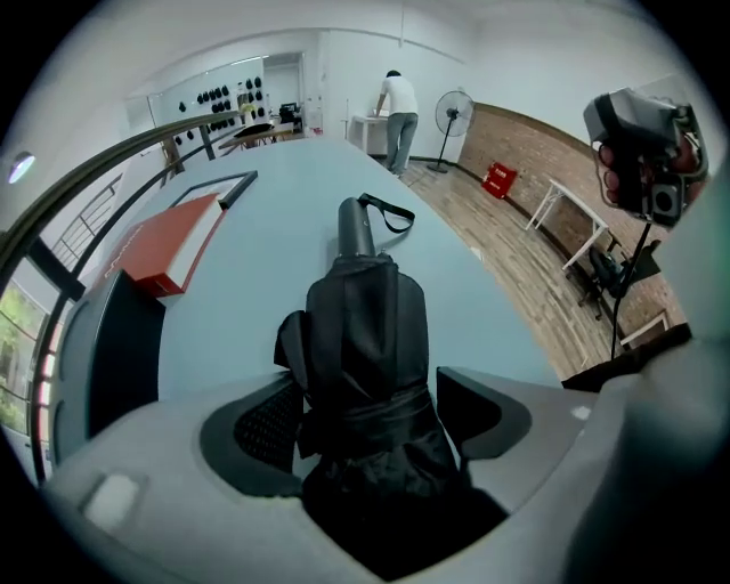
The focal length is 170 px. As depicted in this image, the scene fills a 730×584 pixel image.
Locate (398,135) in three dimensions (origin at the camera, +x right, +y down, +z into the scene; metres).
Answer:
(0.416, -2.094, 1.885)

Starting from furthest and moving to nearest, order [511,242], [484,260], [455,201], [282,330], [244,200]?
[455,201], [511,242], [484,260], [244,200], [282,330]

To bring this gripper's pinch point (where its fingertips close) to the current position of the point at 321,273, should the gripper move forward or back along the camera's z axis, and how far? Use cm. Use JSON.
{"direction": "forward", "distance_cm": 5.5}

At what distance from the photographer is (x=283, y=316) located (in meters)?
0.135

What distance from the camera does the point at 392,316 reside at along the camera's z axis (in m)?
0.070

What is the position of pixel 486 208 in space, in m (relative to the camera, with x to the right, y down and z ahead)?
(1.673, -1.126, 2.030)

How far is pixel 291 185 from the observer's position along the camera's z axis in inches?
11.12

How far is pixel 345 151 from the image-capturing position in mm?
451

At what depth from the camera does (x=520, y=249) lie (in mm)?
1551

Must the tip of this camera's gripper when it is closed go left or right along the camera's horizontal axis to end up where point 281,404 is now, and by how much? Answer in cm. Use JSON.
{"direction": "left", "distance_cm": 4.7}

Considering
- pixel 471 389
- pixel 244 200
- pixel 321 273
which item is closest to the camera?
pixel 471 389

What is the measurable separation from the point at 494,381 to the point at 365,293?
7.2cm

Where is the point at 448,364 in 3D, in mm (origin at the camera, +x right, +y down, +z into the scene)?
(64, 62, 123)

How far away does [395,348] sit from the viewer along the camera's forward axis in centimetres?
6.8

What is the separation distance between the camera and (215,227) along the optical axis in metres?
0.198

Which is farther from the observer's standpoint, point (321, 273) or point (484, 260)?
point (484, 260)

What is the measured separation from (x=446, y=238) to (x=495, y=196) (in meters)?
3.360

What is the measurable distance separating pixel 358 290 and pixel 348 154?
0.525m

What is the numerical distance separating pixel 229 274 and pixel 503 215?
9.779 ft

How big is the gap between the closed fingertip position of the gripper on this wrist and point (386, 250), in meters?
0.127

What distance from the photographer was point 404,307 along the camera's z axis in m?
0.079

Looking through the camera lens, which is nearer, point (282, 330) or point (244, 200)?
point (282, 330)

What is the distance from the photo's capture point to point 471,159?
2683 millimetres

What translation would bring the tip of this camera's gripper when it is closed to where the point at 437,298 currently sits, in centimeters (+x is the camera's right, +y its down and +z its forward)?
(5.9, -4.3, 5.0)

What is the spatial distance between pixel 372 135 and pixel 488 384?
346.9 centimetres

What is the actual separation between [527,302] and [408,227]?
1.580 m

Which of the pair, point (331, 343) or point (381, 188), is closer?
point (331, 343)
